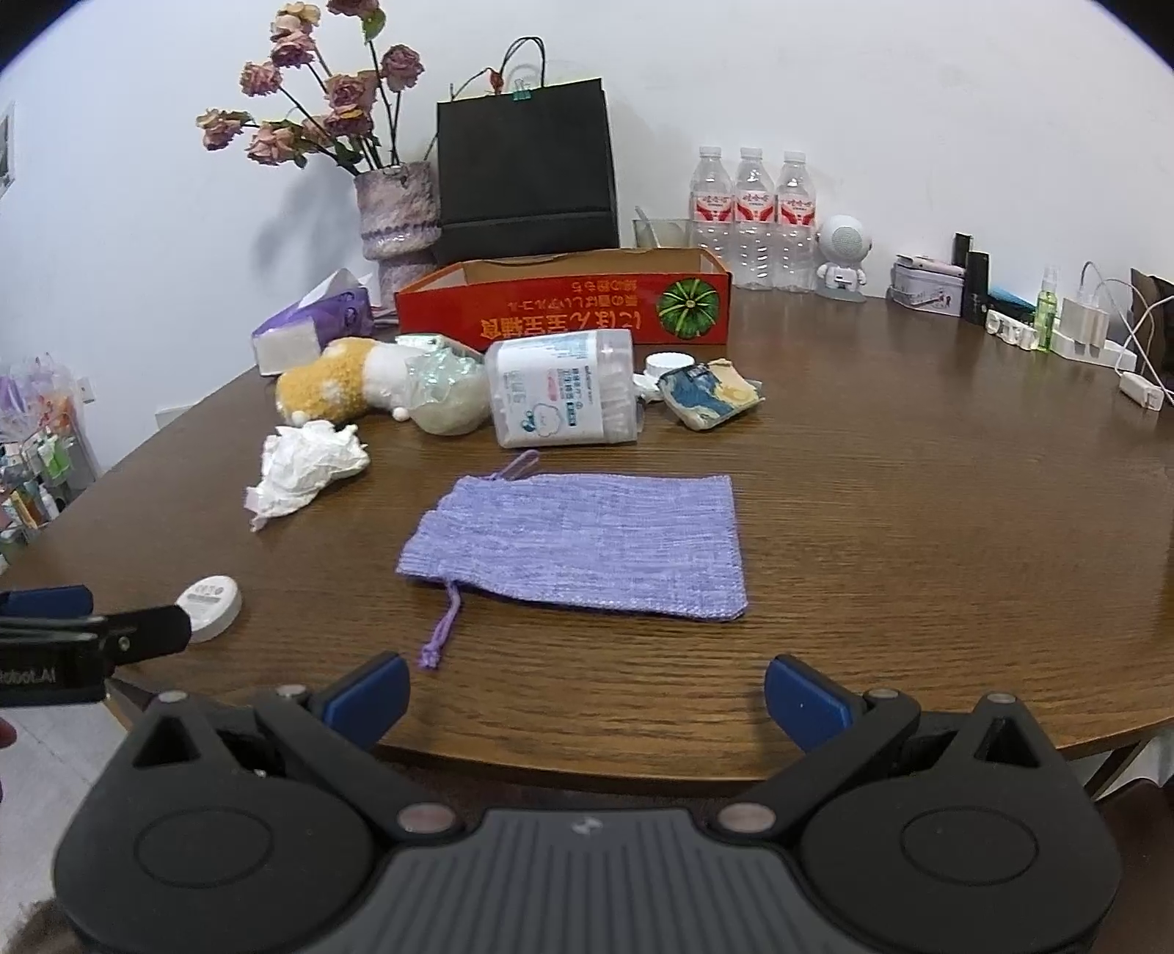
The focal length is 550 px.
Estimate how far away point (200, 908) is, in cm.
3.3
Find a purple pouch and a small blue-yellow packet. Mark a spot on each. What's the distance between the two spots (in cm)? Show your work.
Purple pouch: at (588, 544), depth ≈ 23.5 cm
Small blue-yellow packet: at (709, 393), depth ≈ 34.5 cm
Difference across the image ≈ 12.4 cm
Depth difference = 34.5 − 23.5 = 11.0 cm
Distance = √(difference across the image² + depth difference²) = √(12.4² + 11.0²) = 16.6 cm
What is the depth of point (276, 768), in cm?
7.4
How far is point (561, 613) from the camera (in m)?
0.212
